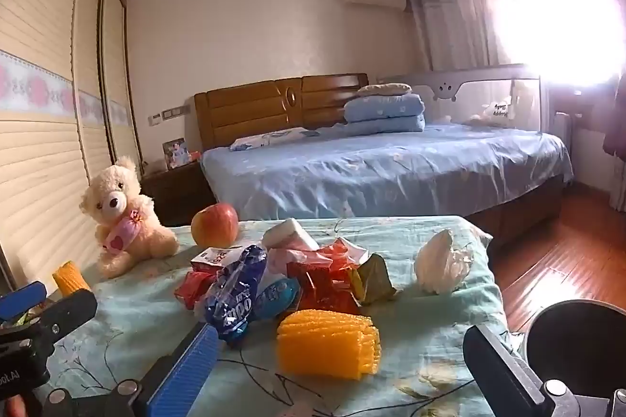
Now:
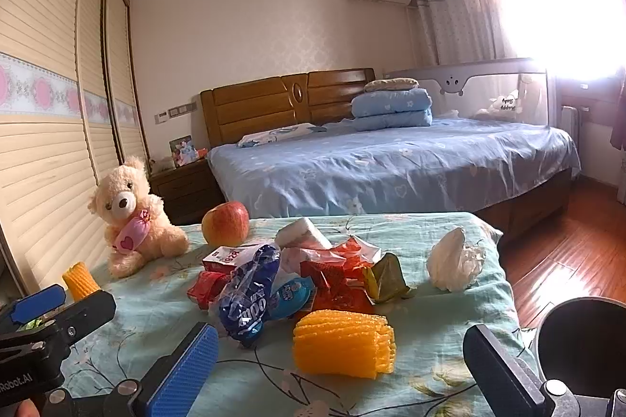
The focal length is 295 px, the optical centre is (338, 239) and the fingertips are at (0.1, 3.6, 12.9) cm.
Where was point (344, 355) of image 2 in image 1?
[328, 355]
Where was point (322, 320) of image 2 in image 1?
[306, 319]
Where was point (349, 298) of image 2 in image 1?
[335, 299]
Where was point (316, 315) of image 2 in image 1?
[300, 314]
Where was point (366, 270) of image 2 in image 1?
[352, 271]
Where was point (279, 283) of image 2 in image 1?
[265, 283]
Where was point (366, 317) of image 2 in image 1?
[350, 317]
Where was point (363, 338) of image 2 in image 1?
[347, 338]
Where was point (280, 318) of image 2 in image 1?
[266, 319]
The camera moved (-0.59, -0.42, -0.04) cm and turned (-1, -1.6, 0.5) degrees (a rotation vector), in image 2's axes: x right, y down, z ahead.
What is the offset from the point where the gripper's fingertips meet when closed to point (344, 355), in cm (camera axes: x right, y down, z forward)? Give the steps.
Match in image 1: (328, 355)
Lens distortion: small
With the camera's turn undone = (328, 355) rotated by (1, 1.6, -0.5) degrees = (337, 349)
Parallax in x = 337 - 344 = -7 px, too small to triangulate
Estimated depth ≈ 20.3 cm
Right of the camera ≈ 0.4 cm
Down from the camera ≈ 8.4 cm
From the fingertips = (right, down, depth) - fingertips = (0.4, 8.4, 20.3) - (0.1, 3.6, 12.9) = (0.3, 4.8, 7.4) cm
Is that point where the fingertips would close? no
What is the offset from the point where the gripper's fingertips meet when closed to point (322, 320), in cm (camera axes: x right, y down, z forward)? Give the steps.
Match in image 1: (306, 319)
Lens distortion: small
With the camera's turn undone = (306, 319) rotated by (1, 1.6, -0.5) degrees = (315, 314)
Parallax in x = 315 - 322 = -7 px, too small to triangulate
Estimated depth ≈ 22.2 cm
Right of the camera ≈ -1.3 cm
Down from the camera ≈ 6.3 cm
From the fingertips = (right, down, depth) - fingertips = (-1.3, 6.3, 22.2) - (0.1, 3.6, 12.9) = (-1.4, 2.7, 9.3) cm
Is that point where the fingertips would close? no
